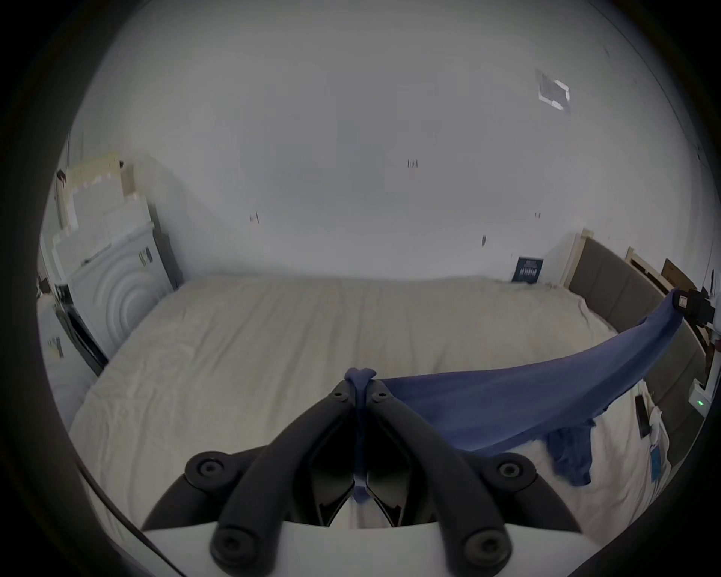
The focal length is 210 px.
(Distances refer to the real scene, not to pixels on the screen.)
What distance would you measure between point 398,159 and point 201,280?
1037 mm

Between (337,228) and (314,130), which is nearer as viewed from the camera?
(314,130)

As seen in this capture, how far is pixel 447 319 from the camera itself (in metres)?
0.641

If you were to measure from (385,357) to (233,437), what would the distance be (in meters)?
0.405

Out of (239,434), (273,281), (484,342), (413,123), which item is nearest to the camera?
(239,434)

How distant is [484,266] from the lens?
2.838ft

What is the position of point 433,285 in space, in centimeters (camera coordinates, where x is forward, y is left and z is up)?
(82.6, -29.1, 1.6)

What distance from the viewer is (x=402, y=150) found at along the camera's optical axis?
0.646 m

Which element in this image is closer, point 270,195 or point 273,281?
point 270,195

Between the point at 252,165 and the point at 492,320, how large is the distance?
41.78 inches

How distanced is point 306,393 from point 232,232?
801 mm

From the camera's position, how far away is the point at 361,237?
0.837 m

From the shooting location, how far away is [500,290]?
0.779m

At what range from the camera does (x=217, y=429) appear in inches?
12.61

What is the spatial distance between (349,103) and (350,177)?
0.287m

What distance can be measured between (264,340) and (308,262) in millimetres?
437

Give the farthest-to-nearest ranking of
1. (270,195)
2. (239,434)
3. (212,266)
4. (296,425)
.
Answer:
(212,266) → (270,195) → (239,434) → (296,425)

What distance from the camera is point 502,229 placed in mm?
767

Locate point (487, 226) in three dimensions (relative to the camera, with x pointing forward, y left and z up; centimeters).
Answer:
(76.9, -53.0, 26.3)

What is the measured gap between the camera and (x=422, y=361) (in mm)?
503

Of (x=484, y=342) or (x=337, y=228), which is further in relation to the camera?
(x=337, y=228)

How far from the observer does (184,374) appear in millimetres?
423

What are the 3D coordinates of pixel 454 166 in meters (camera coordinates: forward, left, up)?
(0.659, -0.348, 0.455)
